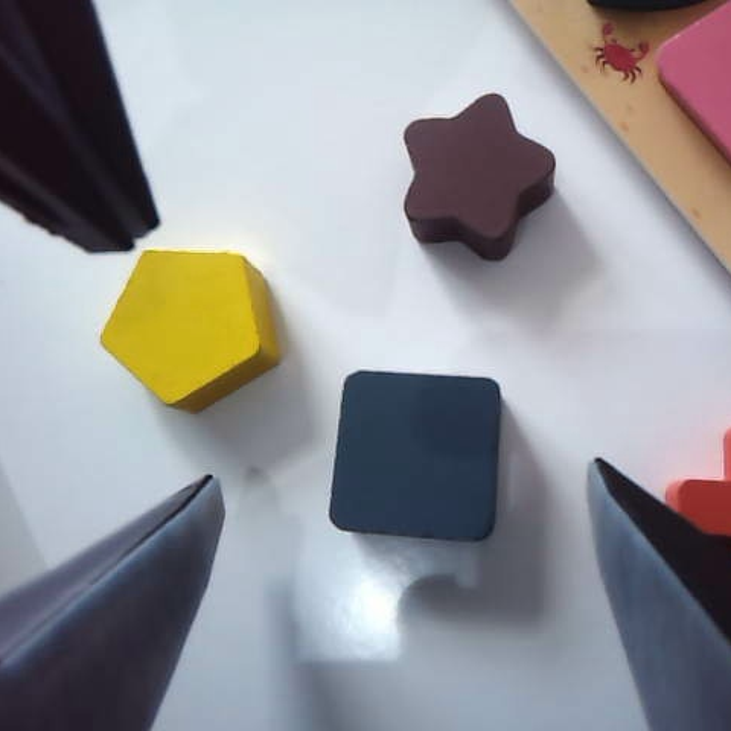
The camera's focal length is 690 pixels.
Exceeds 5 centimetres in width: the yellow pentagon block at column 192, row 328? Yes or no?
no

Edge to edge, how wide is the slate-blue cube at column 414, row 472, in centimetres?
~3.2 centimetres

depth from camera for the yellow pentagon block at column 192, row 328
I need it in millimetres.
~148 millimetres

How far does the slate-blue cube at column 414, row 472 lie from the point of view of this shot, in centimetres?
~13.7 centimetres

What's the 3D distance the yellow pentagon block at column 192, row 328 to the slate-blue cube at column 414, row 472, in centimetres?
~5.7 centimetres

